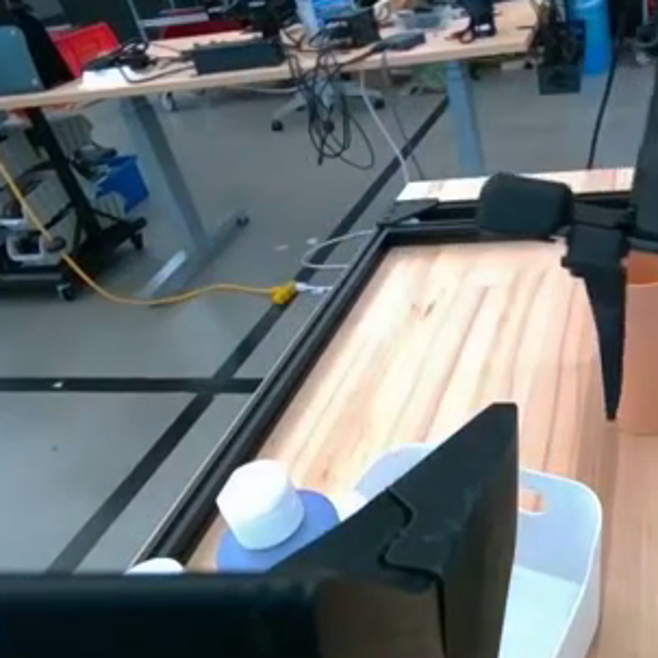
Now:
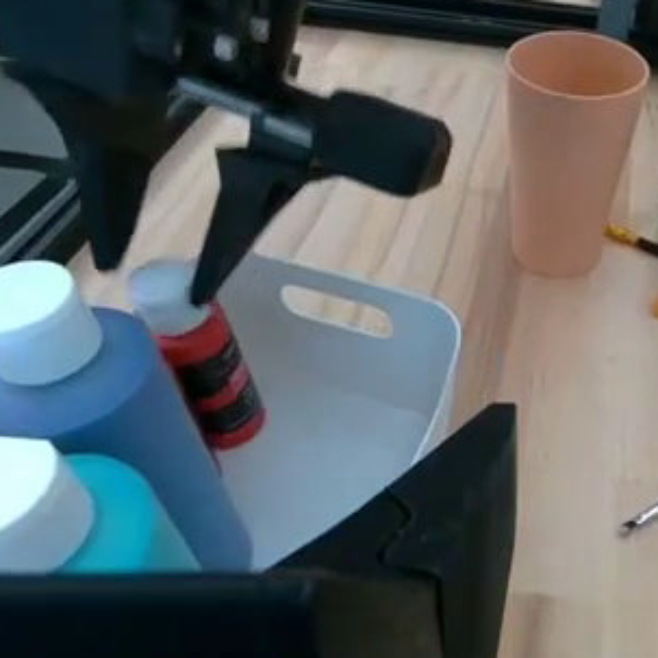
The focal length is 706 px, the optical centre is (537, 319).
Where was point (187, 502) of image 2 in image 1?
hidden
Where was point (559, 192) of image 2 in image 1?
[639, 362]
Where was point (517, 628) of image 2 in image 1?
out of view
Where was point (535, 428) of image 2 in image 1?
[648, 575]
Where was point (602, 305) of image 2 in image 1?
out of view
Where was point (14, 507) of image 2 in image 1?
hidden
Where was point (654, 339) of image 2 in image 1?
out of view
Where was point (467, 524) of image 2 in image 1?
on the gripper
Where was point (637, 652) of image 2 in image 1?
out of view
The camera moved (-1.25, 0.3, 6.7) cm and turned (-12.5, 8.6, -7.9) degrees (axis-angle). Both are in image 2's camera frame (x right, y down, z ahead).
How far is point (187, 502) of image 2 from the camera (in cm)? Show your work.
In image 1: hidden, so can't triangulate
Estimated depth ≈ 24.6 cm
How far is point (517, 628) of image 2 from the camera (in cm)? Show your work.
In image 1: out of view, so can't triangulate
Estimated depth ≈ 29.5 cm
